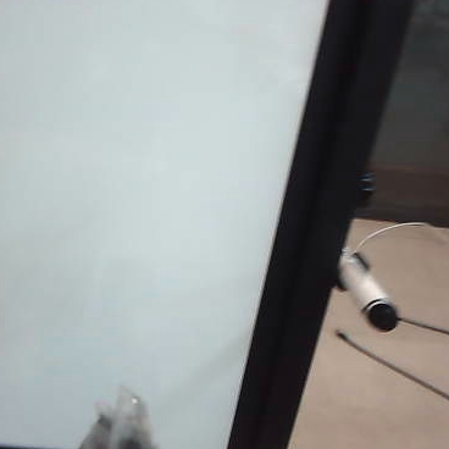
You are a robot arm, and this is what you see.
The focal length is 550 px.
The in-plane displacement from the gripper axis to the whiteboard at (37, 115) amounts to 6.2 centimeters to the left and 2.6 centimeters down.
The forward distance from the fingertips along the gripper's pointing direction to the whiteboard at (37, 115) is 20.4 centimeters.
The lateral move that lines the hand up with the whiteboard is 6.2 centimeters to the left.
